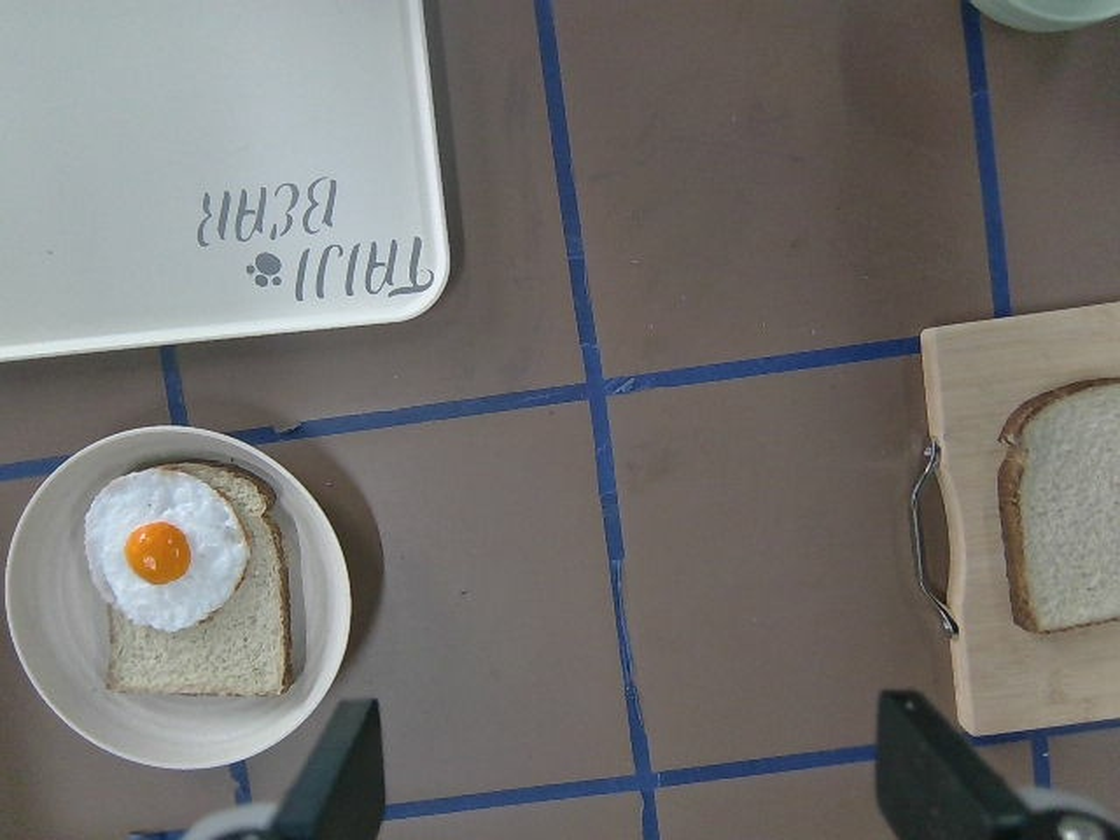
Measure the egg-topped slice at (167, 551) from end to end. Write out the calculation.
Physical span ≈ 9.2 cm
Edge pixels: (104, 489), (221, 605)
Span in the image = √((221 − 104)² + (605 − 489)²) = 165 px
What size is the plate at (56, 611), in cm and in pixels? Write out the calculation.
Physical span ≈ 19.8 cm
Edge pixels: (53, 473), (302, 722)
Span in the image = √((302 − 53)² + (722 − 473)²) = 352 px
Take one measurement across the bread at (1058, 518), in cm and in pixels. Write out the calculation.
Physical span ≈ 13.4 cm
Edge pixels: (1058, 389), (1058, 629)
Span in the image = 629 − 389 = 240 px
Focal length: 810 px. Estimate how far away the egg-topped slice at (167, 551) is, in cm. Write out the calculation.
Distance = focal length × physical span ÷ span in the image = 810 × 9.2 ÷ 165 = 45.2 cm
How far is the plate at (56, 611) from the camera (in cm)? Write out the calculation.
Distance = focal length × physical span ÷ span in the image = 810 × 19.8 ÷ 352 = 45.6 cm
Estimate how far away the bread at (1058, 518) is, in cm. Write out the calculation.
Distance = focal length × physical span ÷ span in the image = 810 × 13.4 ÷ 240 = 45.2 cm
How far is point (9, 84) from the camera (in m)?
0.46
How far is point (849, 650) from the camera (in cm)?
47.8
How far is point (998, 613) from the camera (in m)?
0.46
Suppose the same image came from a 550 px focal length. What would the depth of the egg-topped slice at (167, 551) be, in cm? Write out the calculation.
Distance = focal length × physical span ÷ span in the image = 550 × 9.2 ÷ 165 = 30.7 cm
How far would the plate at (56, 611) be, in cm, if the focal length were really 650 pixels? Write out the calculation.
Distance = focal length × physical span ÷ span in the image = 650 × 19.8 ÷ 352 = 36.6 cm
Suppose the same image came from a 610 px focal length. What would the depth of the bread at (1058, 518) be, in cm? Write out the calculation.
Distance = focal length × physical span ÷ span in the image = 610 × 13.4 ÷ 240 = 34.1 cm
